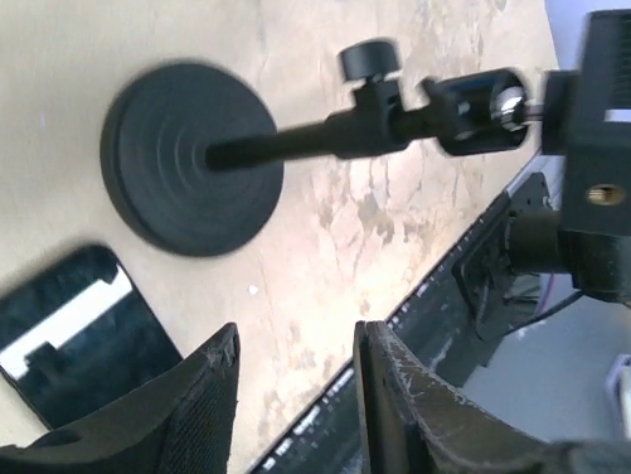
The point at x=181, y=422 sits 9 cm from the camera.
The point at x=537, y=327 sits 60 cm from the camera.
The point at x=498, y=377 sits 54 cm from the camera.
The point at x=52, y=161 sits 27 cm from the camera.
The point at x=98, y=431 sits 8 cm from the camera.
